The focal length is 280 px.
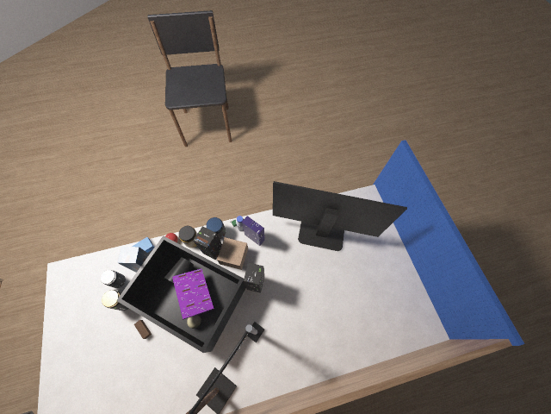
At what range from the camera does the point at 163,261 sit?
1287 mm

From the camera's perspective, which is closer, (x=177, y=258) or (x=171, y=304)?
(x=171, y=304)

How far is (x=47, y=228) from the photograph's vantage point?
208.5 centimetres

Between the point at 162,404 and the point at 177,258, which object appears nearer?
the point at 162,404

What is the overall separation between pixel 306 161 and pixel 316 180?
0.654 ft

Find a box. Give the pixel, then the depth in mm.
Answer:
(232,254), 1275 mm

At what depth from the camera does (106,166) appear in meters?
2.324

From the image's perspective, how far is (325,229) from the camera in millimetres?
1307

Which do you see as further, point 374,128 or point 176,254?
point 374,128

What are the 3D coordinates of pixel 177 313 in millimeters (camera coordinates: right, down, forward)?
(-428, 466, 1237)

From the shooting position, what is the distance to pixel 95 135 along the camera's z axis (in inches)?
96.73

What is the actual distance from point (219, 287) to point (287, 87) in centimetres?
214.6

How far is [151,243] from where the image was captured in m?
1.359

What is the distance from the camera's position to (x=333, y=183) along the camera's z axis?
90.38 inches

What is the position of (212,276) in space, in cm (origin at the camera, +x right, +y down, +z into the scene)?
(-29.3, 32.1, 130.8)

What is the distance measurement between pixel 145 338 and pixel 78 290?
39.5 cm

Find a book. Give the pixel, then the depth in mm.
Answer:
(192, 293), 1188 mm

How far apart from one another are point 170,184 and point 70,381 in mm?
1440

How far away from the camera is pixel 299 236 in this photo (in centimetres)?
139.1
